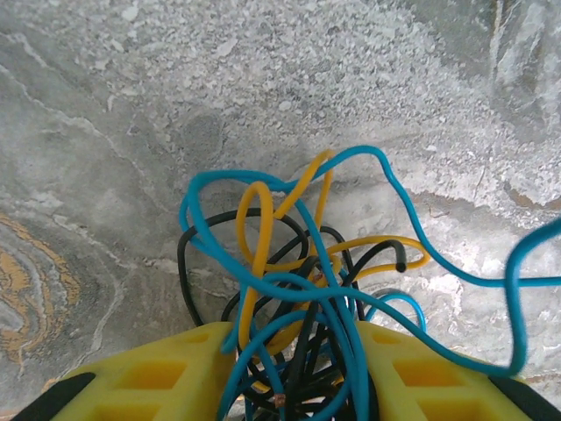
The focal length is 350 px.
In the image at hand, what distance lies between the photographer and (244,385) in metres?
0.084

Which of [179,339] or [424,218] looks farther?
[424,218]

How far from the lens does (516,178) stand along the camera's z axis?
0.117 meters

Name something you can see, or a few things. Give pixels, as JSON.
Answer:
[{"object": "cables", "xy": [299, 263]}]

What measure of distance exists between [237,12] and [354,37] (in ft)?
0.106

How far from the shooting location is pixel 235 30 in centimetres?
8.6

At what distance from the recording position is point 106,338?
3.60 inches

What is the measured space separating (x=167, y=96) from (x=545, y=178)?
5.01 inches

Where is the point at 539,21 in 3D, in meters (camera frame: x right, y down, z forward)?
(0.081, -0.060, 0.108)

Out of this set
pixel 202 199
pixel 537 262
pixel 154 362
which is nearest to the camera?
pixel 154 362

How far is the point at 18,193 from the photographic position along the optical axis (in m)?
0.080

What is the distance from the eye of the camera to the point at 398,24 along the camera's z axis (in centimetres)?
9.6

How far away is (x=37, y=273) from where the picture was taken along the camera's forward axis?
8.4cm

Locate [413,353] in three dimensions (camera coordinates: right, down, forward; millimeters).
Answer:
(27, 30, 71)

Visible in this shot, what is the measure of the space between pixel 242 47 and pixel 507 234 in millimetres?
108

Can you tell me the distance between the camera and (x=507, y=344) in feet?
0.428

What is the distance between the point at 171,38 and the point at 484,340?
0.469 ft
